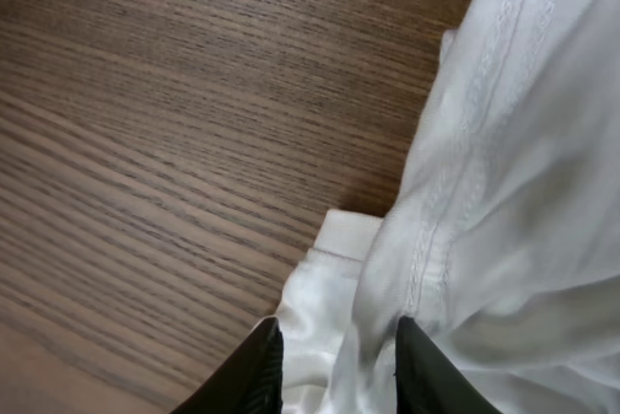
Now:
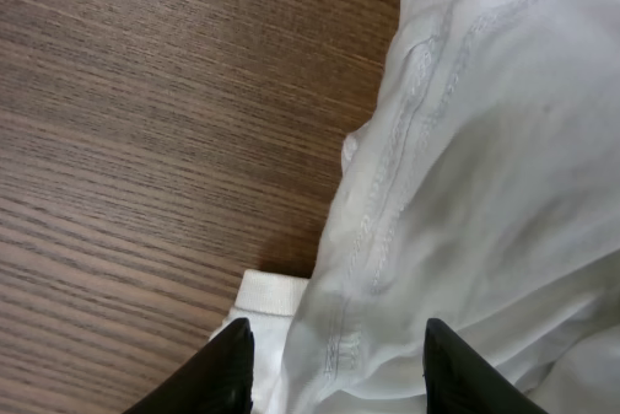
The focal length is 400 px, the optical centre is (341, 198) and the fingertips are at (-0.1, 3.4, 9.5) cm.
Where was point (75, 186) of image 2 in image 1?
[200, 139]
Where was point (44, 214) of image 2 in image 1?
[172, 169]
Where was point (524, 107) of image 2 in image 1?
out of view
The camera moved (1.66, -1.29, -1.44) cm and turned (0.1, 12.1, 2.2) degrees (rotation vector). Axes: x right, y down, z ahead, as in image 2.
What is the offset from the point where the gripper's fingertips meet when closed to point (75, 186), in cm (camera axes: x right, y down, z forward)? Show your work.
In image 1: (200, 139)
Lens distortion: small
Corrected for the turn = (200, 139) rotated by (-0.1, -12.1, -2.2) degrees = (93, 141)
Disparity in y = 141 - 186 = -45 px
Pixels from centre = 141 - 198 = -57 px
Depth = (focal length * move down - pixels from centre * move ahead) / disparity = (400 * (-1.29) - (-57) * (-1.44)) / (-45) = (-516 - 82.08) / (-45) = -598.08 / (-45) = 13.3 cm
Right of the camera: about -9.0 cm
Down from the camera: about -0.4 cm
From the fingertips = (right, down, depth) - fingertips = (-9.0, -0.4, 13.3) - (-0.1, 3.4, 9.5) = (-8.9, -3.8, 3.8) cm
Between the fingers? no
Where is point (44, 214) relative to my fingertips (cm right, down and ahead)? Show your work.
In image 1: (172, 169)
Lens distortion: small
Corrected for the turn = (172, 169) rotated by (-0.1, -12.1, -2.2) degrees = (60, 175)
Disparity in y = 175 - 214 = -39 px
Pixels from centre = 175 - 198 = -23 px
Depth = (focal length * move down - pixels from centre * move ahead) / disparity = (400 * (-1.29) - (-23) * (-1.44)) / (-39) = (-516 - 33.12) / (-39) = -549.12 / (-39) = 14.1 cm
Right of the camera = (x - centre x) * depth / focal length = (44 - 341) * 14.1 / 400 = -10.5 cm
Down from the camera = (y - centre y) * depth / focal length = (214 - 198) * 14.1 / 400 = 0.6 cm
From the fingertips = (right, down, depth) - fingertips = (-10.5, 0.6, 14.1) - (-0.1, 3.4, 9.5) = (-10.4, -2.8, 4.6) cm
Between the fingers? no
